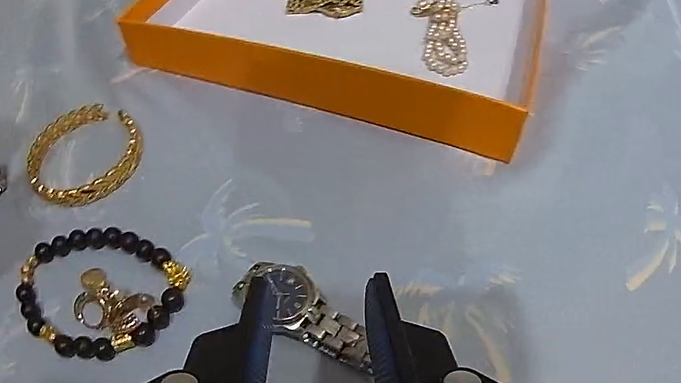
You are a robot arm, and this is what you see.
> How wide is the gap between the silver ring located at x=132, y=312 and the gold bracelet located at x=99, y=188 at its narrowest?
roughly 2.1 in
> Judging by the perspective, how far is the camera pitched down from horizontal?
roughly 53°
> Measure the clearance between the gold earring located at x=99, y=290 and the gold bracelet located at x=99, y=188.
roughly 1.4 in
